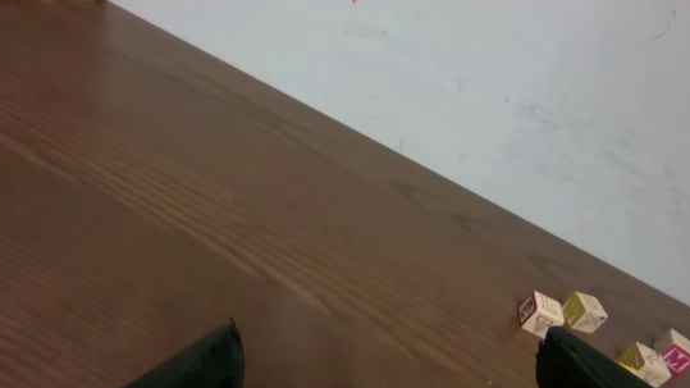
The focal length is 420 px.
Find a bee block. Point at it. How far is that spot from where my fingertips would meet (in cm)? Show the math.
Where the fingertips would meet: at (388, 348), depth ~ 9.5 cm
Bee block: at (540, 310), depth ~ 39.5 cm
Ahead = object depth - fingertip depth = 39.5 - 9.5 = 30.0 cm
Right of the fingertips ~ 14.2 cm
Down from the fingertips ~ 7.1 cm
Total distance = sqrt(ahead**2 + right**2 + down**2) = sqrt(30.0**2 + 14.2**2 + 7.1**2) = 33.9 cm
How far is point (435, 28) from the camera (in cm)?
54.0
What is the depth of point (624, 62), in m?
0.511
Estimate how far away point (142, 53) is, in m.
0.533
